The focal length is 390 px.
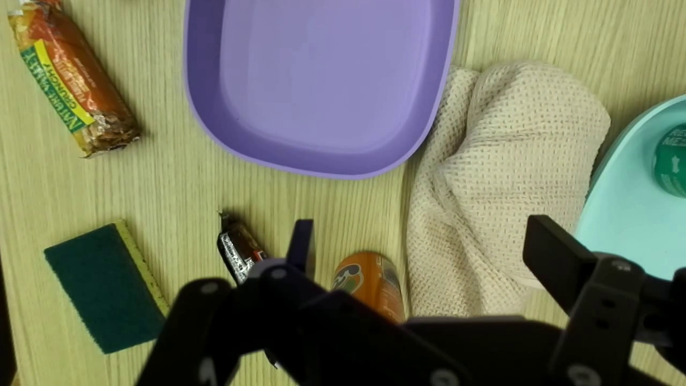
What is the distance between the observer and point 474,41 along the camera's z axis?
0.29m

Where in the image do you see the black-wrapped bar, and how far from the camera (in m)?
[238,250], 0.312 m

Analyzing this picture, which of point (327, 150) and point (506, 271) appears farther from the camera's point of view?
point (327, 150)

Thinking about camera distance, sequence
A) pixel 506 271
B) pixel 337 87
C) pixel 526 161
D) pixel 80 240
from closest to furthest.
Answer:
pixel 526 161, pixel 506 271, pixel 337 87, pixel 80 240

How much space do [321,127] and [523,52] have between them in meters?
0.16

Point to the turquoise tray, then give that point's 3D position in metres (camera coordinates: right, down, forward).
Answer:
(627, 227), at (0.224, 0.031, 0.313)

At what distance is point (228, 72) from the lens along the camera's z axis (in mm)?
305

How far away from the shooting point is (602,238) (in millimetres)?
316

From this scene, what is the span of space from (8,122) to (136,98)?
4.50 inches

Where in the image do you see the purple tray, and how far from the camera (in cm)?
(327, 80), 30.2 cm

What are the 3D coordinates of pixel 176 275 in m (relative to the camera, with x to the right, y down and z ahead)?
(-0.153, 0.078, 0.351)

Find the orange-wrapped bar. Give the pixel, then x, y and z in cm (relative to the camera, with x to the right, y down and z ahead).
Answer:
(75, 83), at (-20.1, -7.8, 29.0)

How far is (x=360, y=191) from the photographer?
32.4cm

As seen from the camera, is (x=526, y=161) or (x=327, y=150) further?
(x=327, y=150)

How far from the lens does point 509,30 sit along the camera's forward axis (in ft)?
0.94

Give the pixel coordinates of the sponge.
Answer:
(107,289)

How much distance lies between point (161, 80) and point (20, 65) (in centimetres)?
11.6

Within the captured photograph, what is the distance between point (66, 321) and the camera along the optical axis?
0.37 m

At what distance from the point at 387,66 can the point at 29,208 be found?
0.33 m

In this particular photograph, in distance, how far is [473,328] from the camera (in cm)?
9.1

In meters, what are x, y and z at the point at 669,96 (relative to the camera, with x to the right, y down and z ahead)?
(0.241, -0.069, 0.292)

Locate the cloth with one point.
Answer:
(509, 177)

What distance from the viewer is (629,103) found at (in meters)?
0.29
